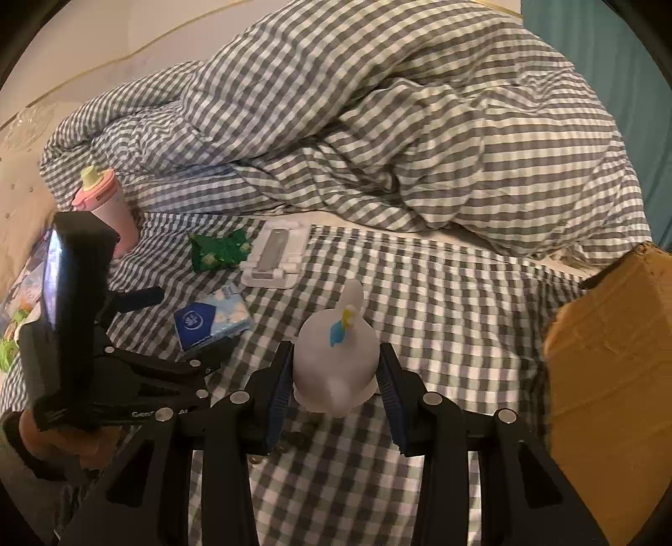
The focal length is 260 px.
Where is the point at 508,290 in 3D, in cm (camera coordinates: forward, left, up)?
(23.3, -18.4, -1.0)

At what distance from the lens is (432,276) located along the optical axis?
264mm

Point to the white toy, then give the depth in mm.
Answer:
[336, 357], 99 mm

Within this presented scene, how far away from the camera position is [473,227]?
254mm

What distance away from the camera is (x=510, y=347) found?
194 millimetres

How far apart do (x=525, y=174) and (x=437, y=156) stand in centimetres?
9.5

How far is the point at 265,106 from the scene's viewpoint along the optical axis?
0.804 ft

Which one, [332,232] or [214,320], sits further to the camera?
[332,232]

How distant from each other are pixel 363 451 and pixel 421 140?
27.7 centimetres

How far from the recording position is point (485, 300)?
23.3 centimetres

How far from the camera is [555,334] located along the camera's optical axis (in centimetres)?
13.5

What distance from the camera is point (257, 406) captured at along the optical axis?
74 millimetres

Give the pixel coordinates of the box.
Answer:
(608, 357)

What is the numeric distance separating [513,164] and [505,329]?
0.16 metres

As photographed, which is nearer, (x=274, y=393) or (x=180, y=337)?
(x=274, y=393)

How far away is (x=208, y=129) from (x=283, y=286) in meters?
0.23

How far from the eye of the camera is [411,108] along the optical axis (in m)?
0.20

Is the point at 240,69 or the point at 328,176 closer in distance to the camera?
the point at 240,69

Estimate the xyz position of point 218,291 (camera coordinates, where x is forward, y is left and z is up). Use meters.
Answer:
(0.238, 0.116, -0.010)
